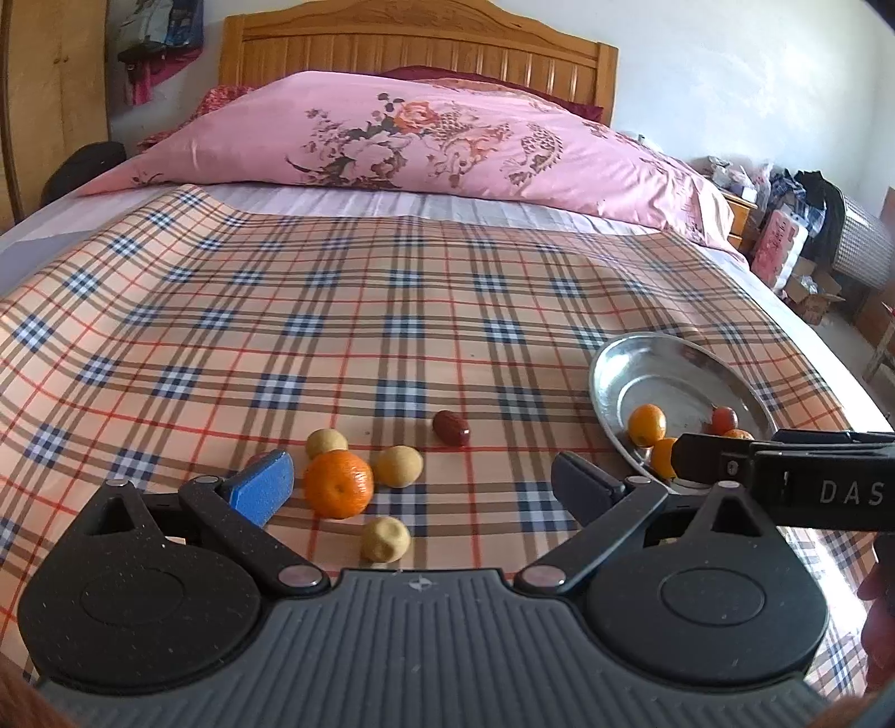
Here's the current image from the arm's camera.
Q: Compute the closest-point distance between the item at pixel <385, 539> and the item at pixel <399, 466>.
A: 3 centimetres
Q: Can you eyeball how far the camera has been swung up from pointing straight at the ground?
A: 51 degrees
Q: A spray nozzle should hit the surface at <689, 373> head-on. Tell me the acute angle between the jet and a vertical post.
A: 34 degrees
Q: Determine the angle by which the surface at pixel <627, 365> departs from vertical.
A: 53 degrees
